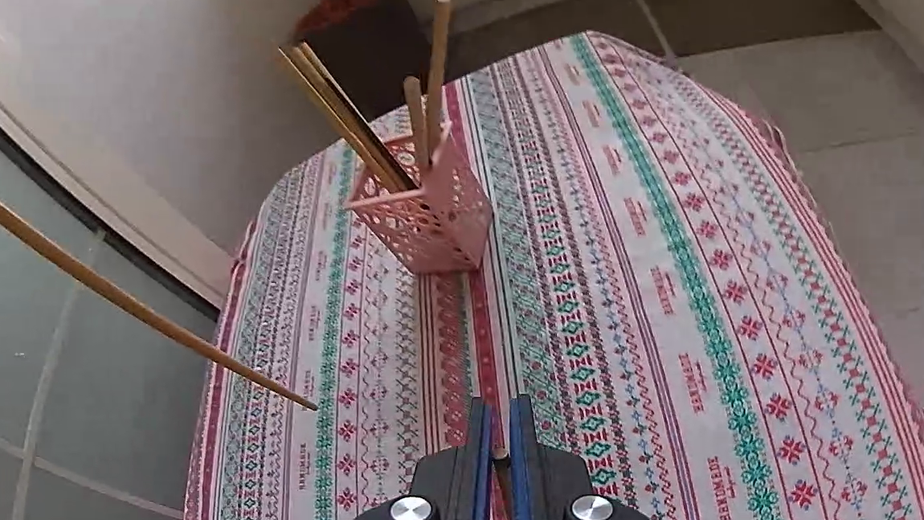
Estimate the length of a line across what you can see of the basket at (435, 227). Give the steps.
Physical span ~ 9.4 cm
Edge pixels: (379, 238), (481, 187)
Span in pixels = sqrt((481 - 379)**2 + (238 - 187)**2) = 114 px
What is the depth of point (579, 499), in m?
0.080
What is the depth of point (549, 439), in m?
0.312
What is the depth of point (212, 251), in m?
0.558
